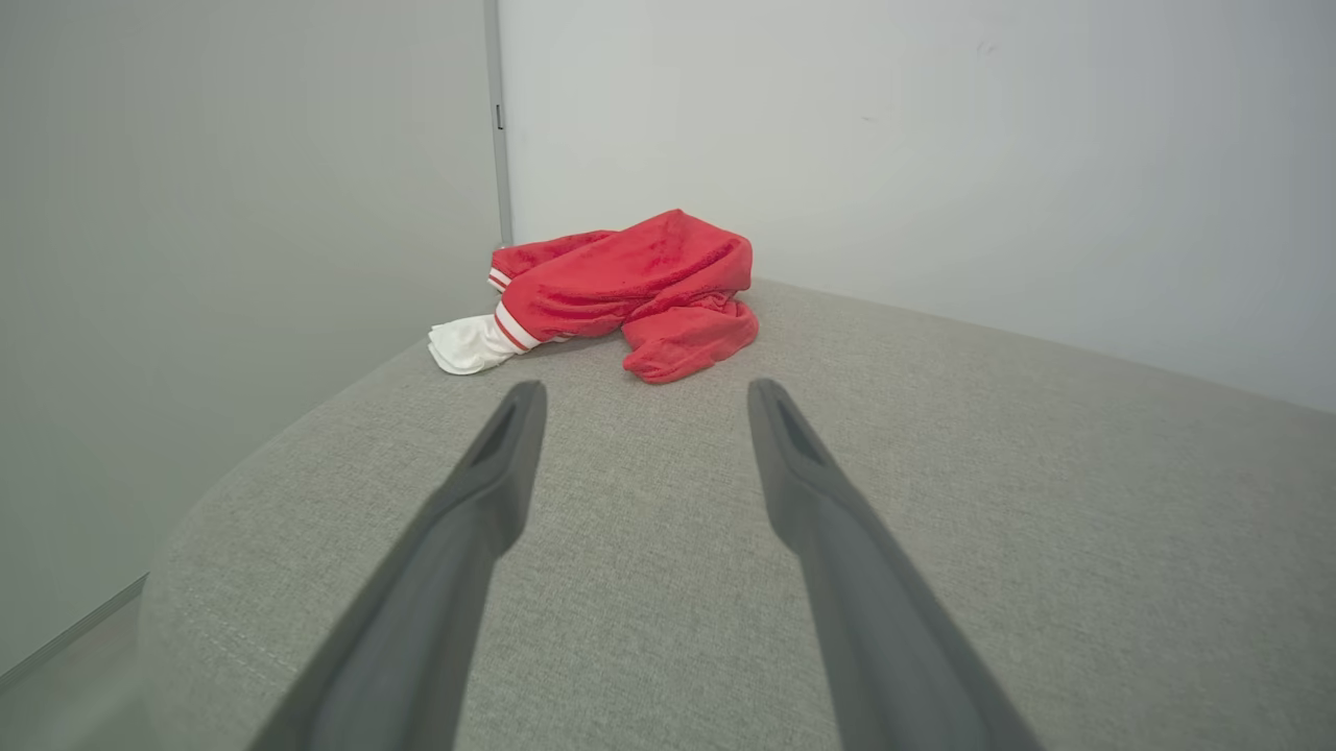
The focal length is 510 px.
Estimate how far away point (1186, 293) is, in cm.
57.5
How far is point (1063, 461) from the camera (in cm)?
30.1
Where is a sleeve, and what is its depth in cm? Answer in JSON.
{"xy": [684, 337], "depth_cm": 35.0}
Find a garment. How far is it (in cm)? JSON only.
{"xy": [651, 277], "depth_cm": 39.2}
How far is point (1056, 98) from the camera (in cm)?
54.7
